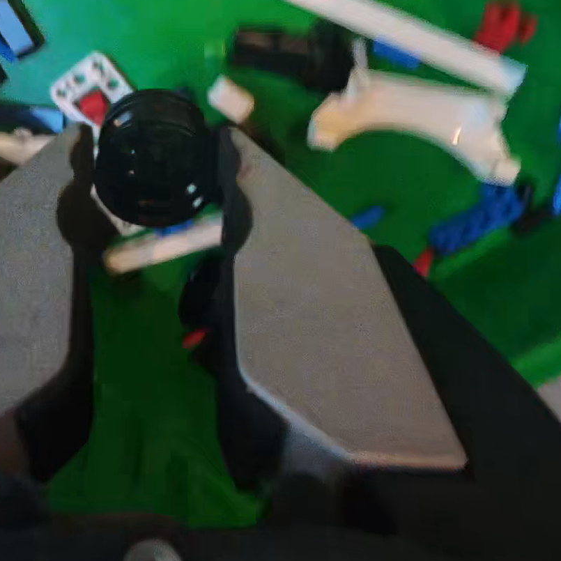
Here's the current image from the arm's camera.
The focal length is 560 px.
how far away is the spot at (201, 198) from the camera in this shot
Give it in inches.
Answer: I'd estimate 5.3 inches.
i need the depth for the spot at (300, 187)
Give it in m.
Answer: That's 0.109 meters.
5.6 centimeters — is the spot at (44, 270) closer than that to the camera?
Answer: No
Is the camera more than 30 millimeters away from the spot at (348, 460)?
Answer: Yes
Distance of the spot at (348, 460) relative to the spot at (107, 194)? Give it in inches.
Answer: About 3.4 inches, straight-line.
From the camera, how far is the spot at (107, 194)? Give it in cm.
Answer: Somewhere near 12.9 centimeters.
